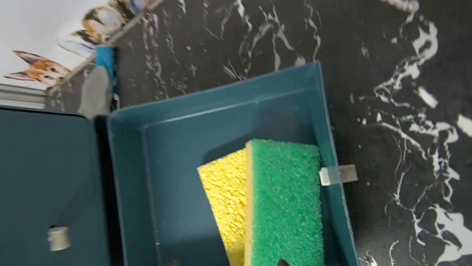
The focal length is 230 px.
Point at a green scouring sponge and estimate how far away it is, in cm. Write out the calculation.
Position in the image: (284, 209)
Endpoints: (245, 212), (320, 212)
Apparent size = 320 − 245 = 75 px
Physical size ≈ 7.1 cm
Distance = focal length × physical size ÷ apparent size = 230 × 7.1 ÷ 75 = 21.8 cm
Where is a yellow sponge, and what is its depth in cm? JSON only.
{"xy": [222, 174], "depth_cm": 23.7}
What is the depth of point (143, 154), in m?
0.273
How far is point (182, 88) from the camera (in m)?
0.361
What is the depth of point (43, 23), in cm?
45.7
